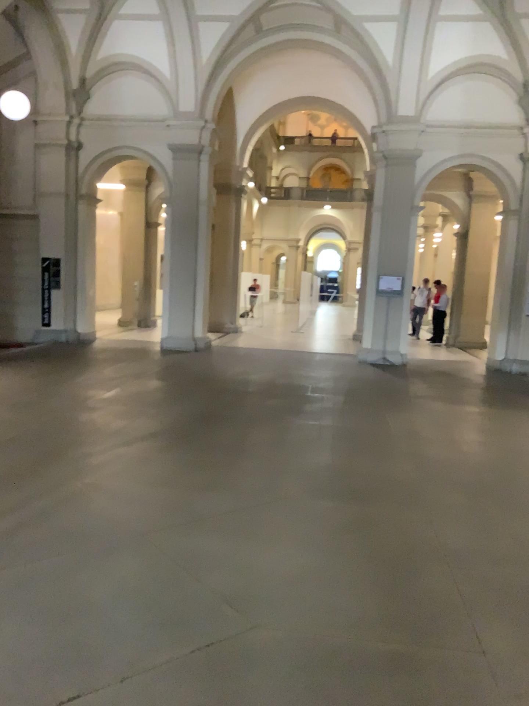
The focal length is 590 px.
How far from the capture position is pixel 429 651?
261cm

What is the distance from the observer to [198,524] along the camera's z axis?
3.79 meters

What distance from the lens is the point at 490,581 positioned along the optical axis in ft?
10.6

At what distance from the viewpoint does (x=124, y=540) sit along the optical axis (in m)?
3.50

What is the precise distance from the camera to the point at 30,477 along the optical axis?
14.5ft

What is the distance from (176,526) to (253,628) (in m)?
1.16

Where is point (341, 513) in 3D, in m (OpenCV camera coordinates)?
(0.54, 1.16, 4.10)

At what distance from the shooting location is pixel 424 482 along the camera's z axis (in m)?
4.79

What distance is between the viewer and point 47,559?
322 centimetres

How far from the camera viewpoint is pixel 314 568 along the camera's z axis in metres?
3.30

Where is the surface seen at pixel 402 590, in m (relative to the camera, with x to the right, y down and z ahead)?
(0.73, 1.28, 3.10)

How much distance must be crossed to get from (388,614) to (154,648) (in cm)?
112

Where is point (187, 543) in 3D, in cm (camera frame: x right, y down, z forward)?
(-45, 117, 351)

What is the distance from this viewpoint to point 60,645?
98.9 inches
